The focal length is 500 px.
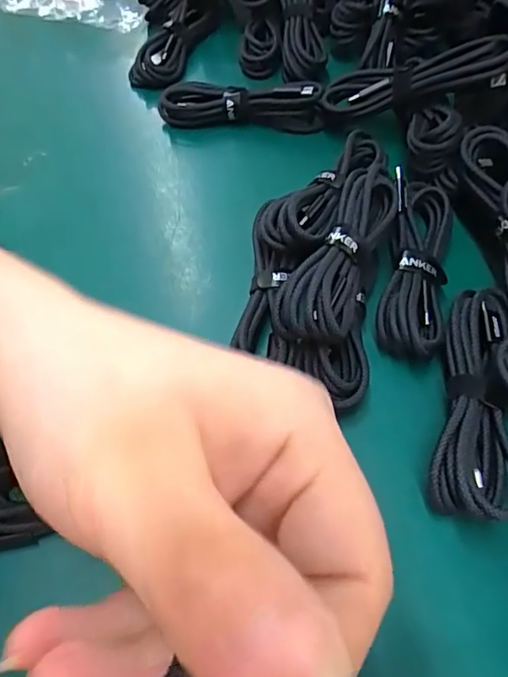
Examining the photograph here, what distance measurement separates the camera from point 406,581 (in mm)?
209

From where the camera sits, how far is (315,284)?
227 millimetres

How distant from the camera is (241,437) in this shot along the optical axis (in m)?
0.098

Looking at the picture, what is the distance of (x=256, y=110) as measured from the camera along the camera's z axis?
345mm

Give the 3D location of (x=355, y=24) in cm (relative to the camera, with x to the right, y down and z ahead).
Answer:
(7.5, -23.3, 37.3)

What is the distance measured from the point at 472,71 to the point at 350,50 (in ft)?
0.421

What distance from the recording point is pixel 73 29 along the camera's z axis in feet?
1.386

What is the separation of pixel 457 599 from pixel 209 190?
268 millimetres

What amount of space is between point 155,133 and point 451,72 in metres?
0.197

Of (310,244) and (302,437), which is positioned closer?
(302,437)

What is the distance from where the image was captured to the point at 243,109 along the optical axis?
1.131ft

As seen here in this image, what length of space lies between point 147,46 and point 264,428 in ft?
1.227

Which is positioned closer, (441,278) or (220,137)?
(441,278)

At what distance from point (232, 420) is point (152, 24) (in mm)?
443

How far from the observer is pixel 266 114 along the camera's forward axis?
346mm

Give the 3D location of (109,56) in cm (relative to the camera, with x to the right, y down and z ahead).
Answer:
(-11.9, -23.3, 41.2)

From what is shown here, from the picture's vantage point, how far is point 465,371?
0.750ft

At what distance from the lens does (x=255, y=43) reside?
0.378 meters

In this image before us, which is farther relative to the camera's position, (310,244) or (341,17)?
(341,17)

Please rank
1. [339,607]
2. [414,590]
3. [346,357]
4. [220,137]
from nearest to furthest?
1. [339,607]
2. [414,590]
3. [346,357]
4. [220,137]

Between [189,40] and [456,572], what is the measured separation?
40.9 centimetres

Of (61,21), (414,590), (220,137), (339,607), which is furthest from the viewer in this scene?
(61,21)

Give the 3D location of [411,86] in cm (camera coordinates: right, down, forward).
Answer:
(9.6, -15.3, 30.5)
